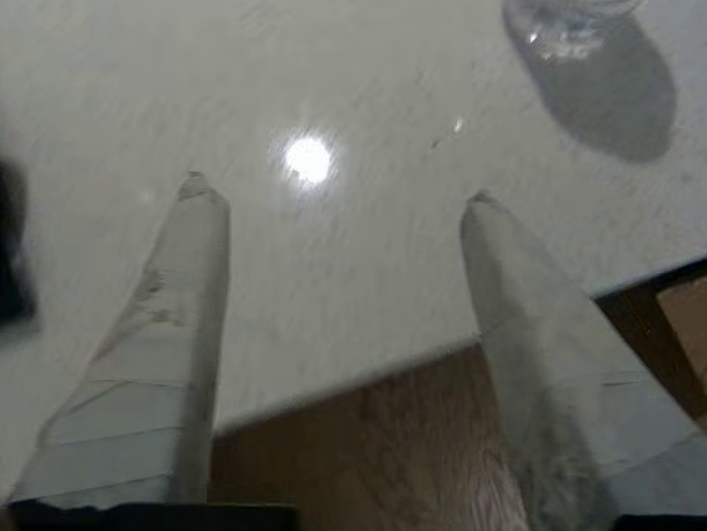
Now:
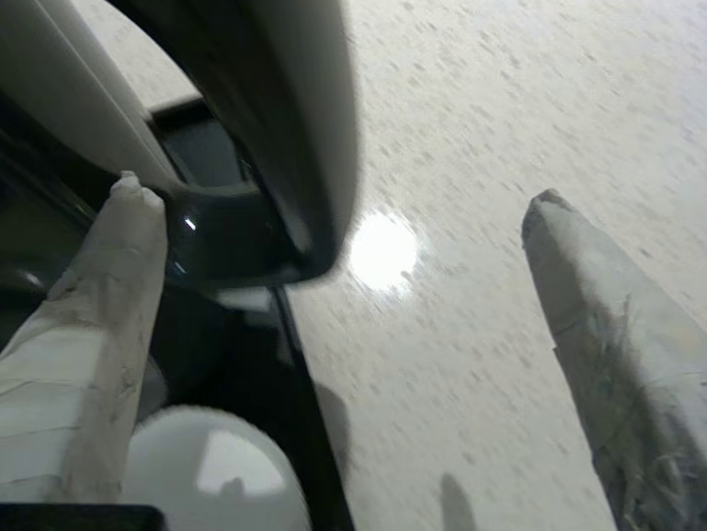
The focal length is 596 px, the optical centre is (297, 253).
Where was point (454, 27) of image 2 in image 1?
out of view
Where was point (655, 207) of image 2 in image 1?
[251, 0]
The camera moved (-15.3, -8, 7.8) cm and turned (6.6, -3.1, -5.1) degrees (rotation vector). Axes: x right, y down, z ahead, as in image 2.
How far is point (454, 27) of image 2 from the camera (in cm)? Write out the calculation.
In image 1: out of view, so can't triangulate
Depth by eye: about 29.7 cm
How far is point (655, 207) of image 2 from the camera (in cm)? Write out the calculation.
In image 1: (251, 0)
Lens distortion: small
With the camera's turn undone = (251, 0) rotated by (-6.6, 3.1, 5.1) degrees = (303, 76)
Parallax in x = 303 - 655 = -352 px
Pixels from centre = 303 - 297 = 6 px
Depth = (focal length * move right - pixels from centre * move ahead) / parallax = (596 * (-15.3) - 6 * 7.8) / (-352) = (-9118.8 - 46.8) / (-352) = -9165.6 / (-352) = 26.0 cm
